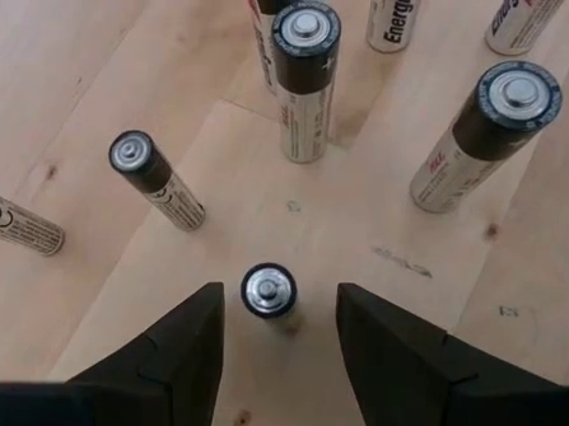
1. After rotating the picture a whole turn, is the silvery battery @ x=308, y=23 on the left or right of the dark battery @ x=138, y=160? Format: JSON
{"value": "right"}
2. Tallying items from right to left across the image, does the dark battery @ x=138, y=160 get tallied before the silvery battery @ x=308, y=23? Format: JSON
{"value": "no"}
